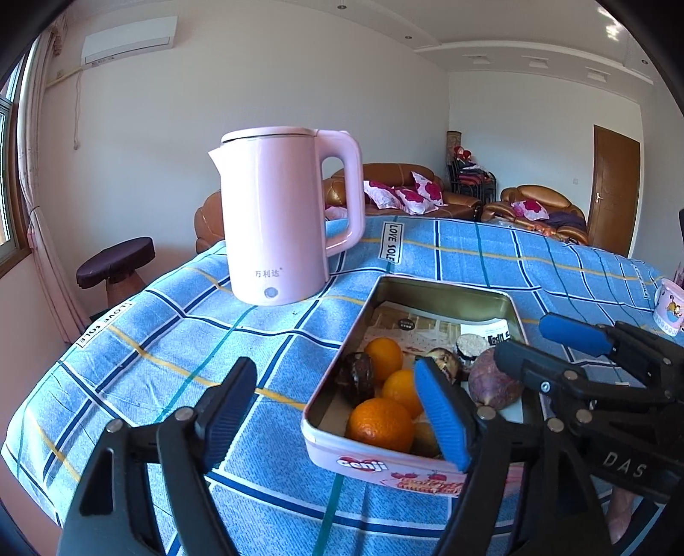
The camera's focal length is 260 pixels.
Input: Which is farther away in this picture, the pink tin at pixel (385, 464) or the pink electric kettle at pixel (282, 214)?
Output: The pink electric kettle
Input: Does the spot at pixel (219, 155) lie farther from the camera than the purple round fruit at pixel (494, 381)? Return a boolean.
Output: True
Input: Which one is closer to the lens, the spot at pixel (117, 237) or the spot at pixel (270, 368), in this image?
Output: The spot at pixel (270, 368)
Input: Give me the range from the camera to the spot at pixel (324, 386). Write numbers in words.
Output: One hundred fifty-six millimetres
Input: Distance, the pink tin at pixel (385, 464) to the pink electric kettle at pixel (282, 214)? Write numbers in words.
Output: Two hundred sixty-five millimetres
